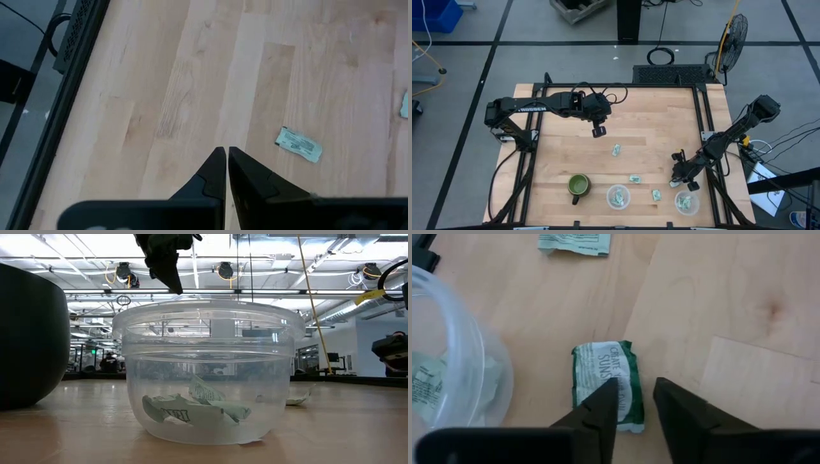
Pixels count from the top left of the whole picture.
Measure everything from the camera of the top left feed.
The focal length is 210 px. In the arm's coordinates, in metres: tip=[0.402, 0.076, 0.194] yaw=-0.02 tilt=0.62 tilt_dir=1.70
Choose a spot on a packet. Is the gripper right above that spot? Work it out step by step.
Packet: pixel (297, 143)
Where the gripper would land: (227, 165)
Gap right in the picture ~ 0.098 m
Gap up in the picture ~ 0.028 m
Picture right, in the arm's axes = (cos(yaw), sin(yaw)) = (cos(-0.02), sin(-0.02)) = (1.000, -0.020)
Picture up, in the arm's axes = (-sin(yaw), cos(yaw)) = (0.020, 1.000)
Move = gap right * picture right + gap up * picture up = 0.098 * (1.000, -0.020) + 0.028 * (0.020, 1.000) = (0.099, 0.026) m
Target = tip + move = (0.402, 0.076) + (0.099, 0.026) = (0.501, 0.102) m
Distance to move = sqrt(0.099**2 + 0.026**2) = 0.102 m
Lined up (within 0.02 m)? 0.102 >= 0.02, so no
